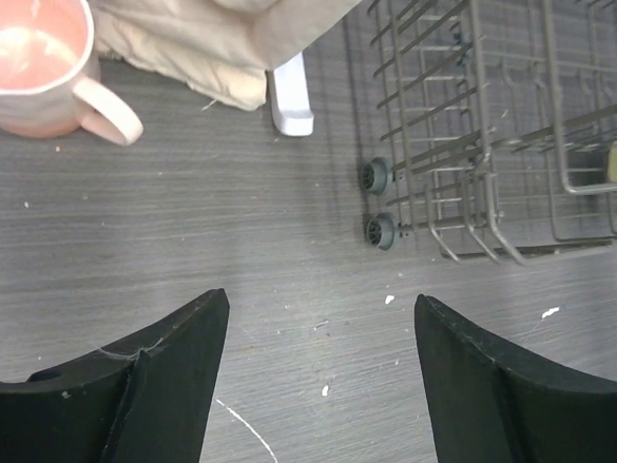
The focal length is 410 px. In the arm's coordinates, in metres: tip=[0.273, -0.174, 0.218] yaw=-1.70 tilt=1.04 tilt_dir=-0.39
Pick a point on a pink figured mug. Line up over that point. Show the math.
Pink figured mug: pixel (45, 90)
Where the gripper would land: (217, 298)
Offset right in the image ≈ -0.112 m
Offset up in the image ≈ 0.111 m
Image right, in the arm's axes = (cos(yaw), sin(yaw)) = (cos(-1.70), sin(-1.70)) = (-0.129, -0.992)
Image up, in the arm's axes = (-sin(yaw), cos(yaw)) = (0.992, -0.129)
Move = offset right × image right + offset up × image up = -0.112 × (-0.129, -0.992) + 0.111 × (0.992, -0.129) = (0.125, 0.097) m
New position = tip + move = (0.273, -0.174) + (0.125, 0.097) = (0.398, -0.077) m
Distance to move = √(0.125² + 0.097²) = 0.158 m
Already lined up (within 0.02 m)? 0.158 ≥ 0.02, so no
